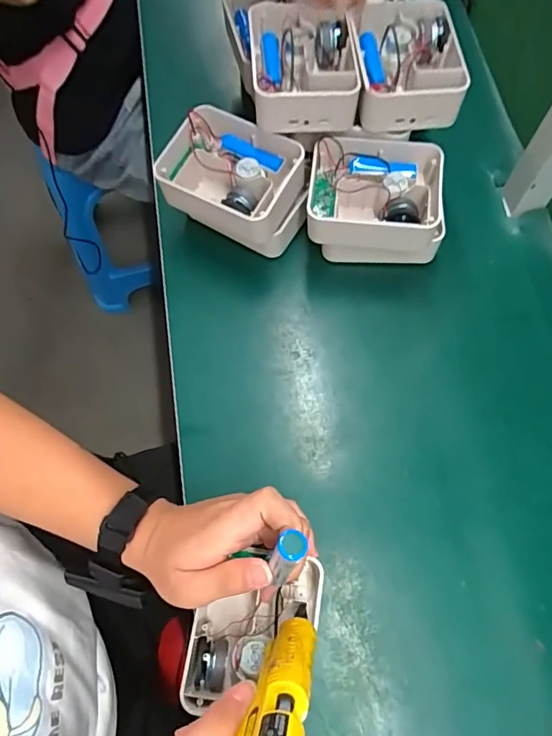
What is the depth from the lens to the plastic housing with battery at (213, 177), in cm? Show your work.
Opposite edges: (165, 147), (305, 221)
Real size across the line of sight ≈ 17.0 cm
Apparent size = √((305 − 165)² + (221 − 147)²) = 158 px
Focal length ≈ 480 px
Depth = focal length × real size / apparent size = 480 × 17.0 / 158 = 51.6 cm
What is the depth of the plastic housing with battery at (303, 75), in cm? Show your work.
Opposite edges: (304, 1), (304, 133)
Real size across the line of sight ≈ 13.3 cm
Apparent size = 133 − 1 = 132 px
Depth = focal length × real size / apparent size = 480 × 13.3 / 132 = 48.4 cm
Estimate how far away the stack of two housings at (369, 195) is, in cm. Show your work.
Opposite edges: (306, 199), (442, 199)
Real size across the line of sight ≈ 14.5 cm
Apparent size = 442 − 306 = 136 px
Depth = focal length × real size / apparent size = 480 × 14.5 / 136 = 51.2 cm
